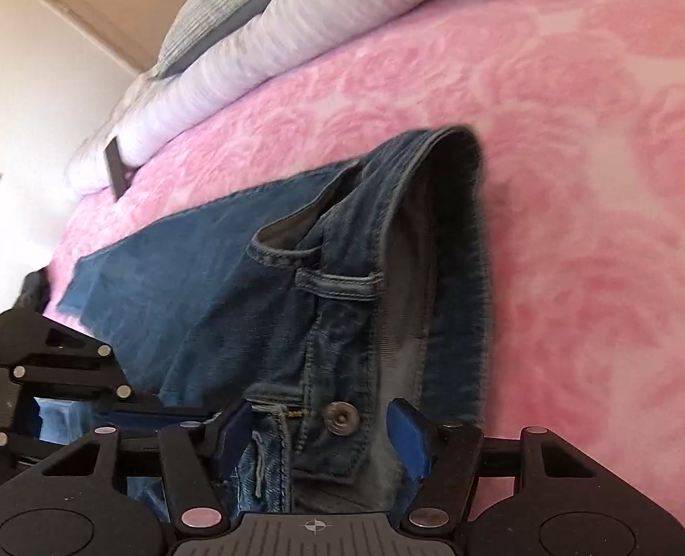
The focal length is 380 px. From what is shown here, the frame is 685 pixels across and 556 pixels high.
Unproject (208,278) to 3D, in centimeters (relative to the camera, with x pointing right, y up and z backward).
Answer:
(-12.2, 0.0, -33.7)

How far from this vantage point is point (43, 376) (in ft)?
0.454

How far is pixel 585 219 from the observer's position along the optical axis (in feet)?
0.580

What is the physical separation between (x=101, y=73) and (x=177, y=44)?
181.7 cm

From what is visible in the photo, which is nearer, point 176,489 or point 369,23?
point 176,489

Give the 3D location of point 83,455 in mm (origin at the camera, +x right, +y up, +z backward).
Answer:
(-58, -39, -66)

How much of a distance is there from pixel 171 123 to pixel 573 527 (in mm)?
797

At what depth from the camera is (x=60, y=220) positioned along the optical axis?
5.724 ft

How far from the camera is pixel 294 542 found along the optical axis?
0.048 m

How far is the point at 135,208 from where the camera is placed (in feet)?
2.091

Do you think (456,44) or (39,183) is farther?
(39,183)

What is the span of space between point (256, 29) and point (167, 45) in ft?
0.861

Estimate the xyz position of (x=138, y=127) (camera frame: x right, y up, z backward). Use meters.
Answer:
(-0.428, 0.339, -0.708)

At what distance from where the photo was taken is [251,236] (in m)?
0.330

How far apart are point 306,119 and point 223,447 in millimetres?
390

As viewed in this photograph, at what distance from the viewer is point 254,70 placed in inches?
20.74

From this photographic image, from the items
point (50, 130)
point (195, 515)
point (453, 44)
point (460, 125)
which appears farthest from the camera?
point (50, 130)

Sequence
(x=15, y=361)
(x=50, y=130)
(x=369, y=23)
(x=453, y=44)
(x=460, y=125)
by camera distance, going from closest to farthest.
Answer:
(x=15, y=361) < (x=460, y=125) < (x=453, y=44) < (x=369, y=23) < (x=50, y=130)

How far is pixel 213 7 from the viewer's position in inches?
21.99

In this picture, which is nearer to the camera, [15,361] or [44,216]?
[15,361]

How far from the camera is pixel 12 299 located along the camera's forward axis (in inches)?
59.53

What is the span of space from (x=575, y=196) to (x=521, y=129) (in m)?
0.073

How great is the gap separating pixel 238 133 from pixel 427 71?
28.8cm
